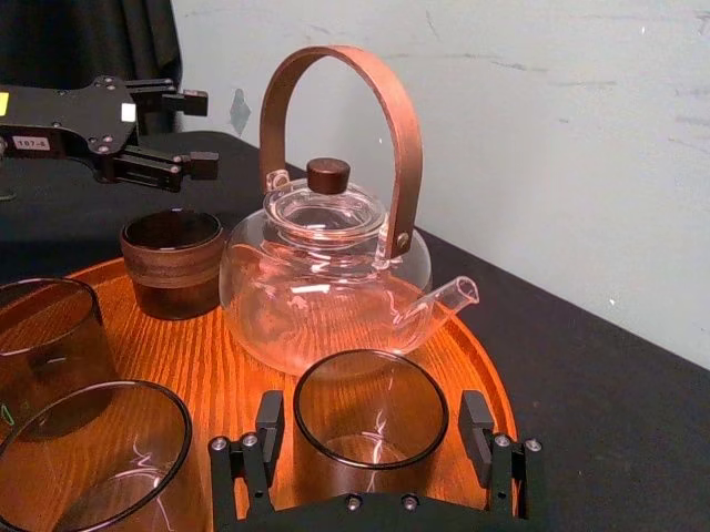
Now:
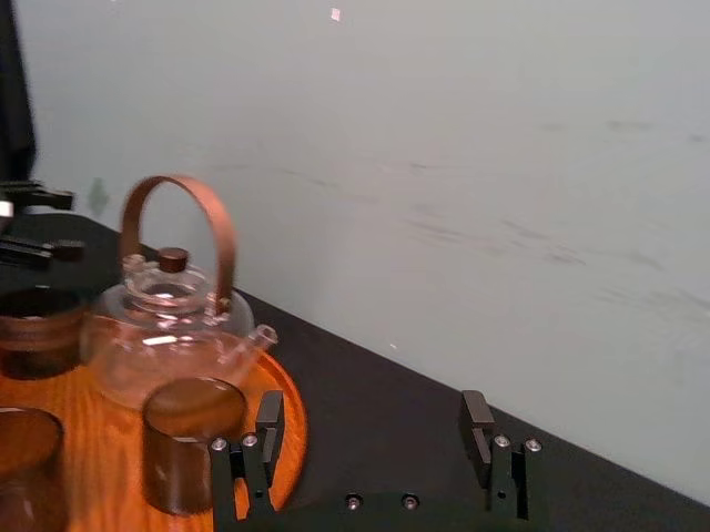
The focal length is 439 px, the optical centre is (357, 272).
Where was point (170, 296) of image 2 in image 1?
[323, 227]
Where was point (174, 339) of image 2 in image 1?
[329, 287]
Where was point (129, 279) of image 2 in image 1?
[272, 202]
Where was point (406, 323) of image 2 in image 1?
[639, 272]
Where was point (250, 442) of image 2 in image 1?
on the gripper
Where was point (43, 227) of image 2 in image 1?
[189, 145]
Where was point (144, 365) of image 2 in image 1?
[292, 317]
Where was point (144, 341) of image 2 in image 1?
[291, 288]
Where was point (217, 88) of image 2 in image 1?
out of view
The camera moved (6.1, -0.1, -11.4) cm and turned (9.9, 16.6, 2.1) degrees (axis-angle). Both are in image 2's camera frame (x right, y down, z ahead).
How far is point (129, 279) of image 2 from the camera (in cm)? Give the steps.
Match in image 1: (272, 202)
Lens distortion: small
Corrected for the turn = (272, 202) rotated by (-9.9, -16.6, -2.1) degrees = (128, 282)
Shift in y = 282 − 279 = 3 px, too small to triangulate
Estimated depth ≈ 37.3 cm
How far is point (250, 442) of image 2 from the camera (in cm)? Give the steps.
Match in image 1: it moves with the camera, so can't triangulate
Estimated depth ≈ 15.2 cm
